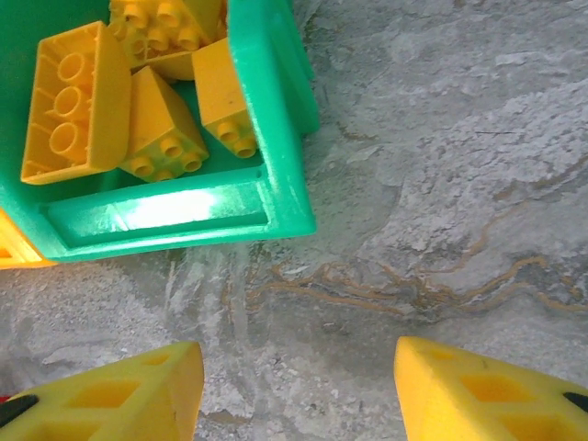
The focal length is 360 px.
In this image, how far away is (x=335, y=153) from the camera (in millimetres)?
162

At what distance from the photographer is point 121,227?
0.141 meters

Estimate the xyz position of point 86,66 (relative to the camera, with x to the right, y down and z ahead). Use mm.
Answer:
(-82, -61, 140)

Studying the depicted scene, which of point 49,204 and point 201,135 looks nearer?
point 49,204

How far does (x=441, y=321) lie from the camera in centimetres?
13.4

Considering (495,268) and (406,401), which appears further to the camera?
(495,268)

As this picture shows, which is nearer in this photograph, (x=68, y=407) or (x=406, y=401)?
(x=68, y=407)

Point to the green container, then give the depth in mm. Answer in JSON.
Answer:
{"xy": [275, 111], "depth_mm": 102}

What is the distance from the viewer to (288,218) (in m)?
0.124

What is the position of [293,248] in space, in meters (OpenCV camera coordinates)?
(-0.001, 0.012, 0.158)

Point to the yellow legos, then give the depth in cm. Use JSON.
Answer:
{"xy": [70, 102], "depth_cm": 14.1}

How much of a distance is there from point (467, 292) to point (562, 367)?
0.121ft

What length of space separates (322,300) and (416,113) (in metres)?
0.090

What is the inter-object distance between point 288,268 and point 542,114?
0.119 meters

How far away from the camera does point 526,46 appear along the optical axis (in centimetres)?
14.7

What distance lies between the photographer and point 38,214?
140 mm

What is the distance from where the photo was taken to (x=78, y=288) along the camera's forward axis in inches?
7.47

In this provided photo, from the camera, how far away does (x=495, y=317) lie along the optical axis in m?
0.129

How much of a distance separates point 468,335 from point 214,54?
0.150m
